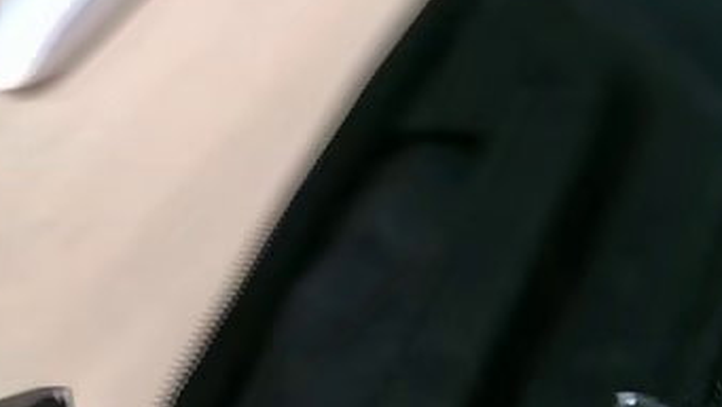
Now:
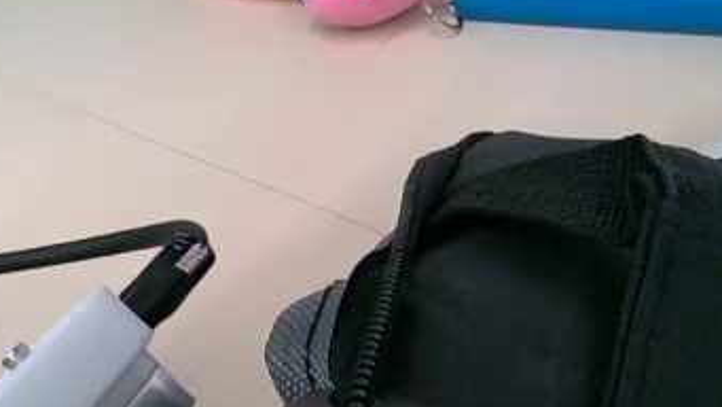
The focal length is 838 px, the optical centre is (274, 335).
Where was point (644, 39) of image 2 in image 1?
out of view
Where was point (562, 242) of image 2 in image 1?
moved
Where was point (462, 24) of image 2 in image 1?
out of view
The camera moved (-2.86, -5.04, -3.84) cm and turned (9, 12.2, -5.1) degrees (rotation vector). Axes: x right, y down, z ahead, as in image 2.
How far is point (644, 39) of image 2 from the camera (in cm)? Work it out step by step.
In image 1: out of view, so can't triangulate
Depth by eye ~ 41.6 cm
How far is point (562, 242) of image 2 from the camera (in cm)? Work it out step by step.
In image 1: it moved, so can't triangulate
Depth by eye ~ 12.8 cm
